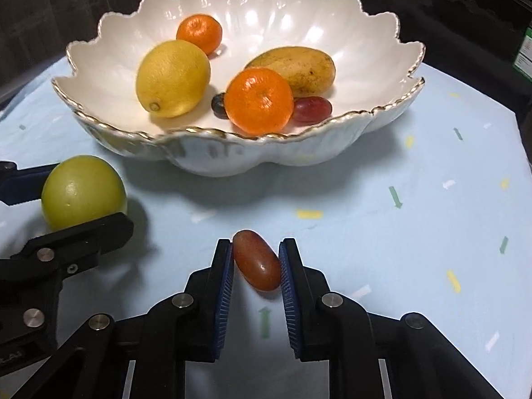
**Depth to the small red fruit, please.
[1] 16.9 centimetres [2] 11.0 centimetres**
2

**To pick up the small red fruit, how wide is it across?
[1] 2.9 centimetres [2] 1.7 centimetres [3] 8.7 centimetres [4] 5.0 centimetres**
2

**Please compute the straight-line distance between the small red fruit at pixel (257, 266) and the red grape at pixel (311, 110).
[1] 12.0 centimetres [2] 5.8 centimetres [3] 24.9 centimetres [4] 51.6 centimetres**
1

